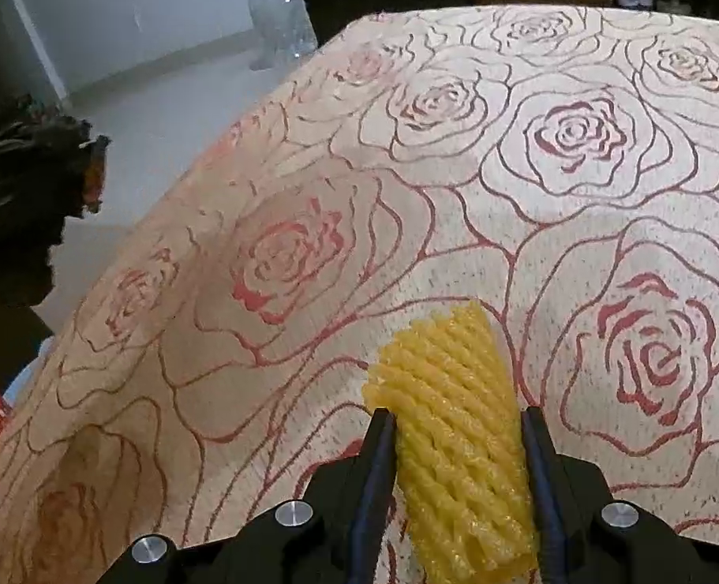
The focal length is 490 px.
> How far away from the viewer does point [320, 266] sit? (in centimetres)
23
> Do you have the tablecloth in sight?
Yes
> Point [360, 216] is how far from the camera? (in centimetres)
24
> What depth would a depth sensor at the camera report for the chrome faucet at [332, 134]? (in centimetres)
Not in this picture
